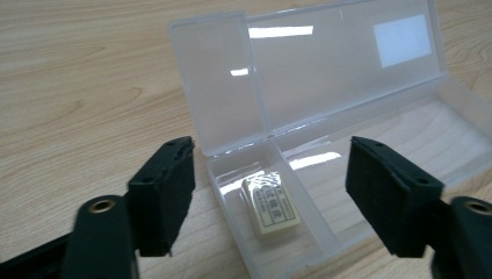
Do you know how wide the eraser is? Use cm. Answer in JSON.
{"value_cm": 2.5}
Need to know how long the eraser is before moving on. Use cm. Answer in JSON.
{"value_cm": 3.5}
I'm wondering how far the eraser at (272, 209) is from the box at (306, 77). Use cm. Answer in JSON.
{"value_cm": 8.6}
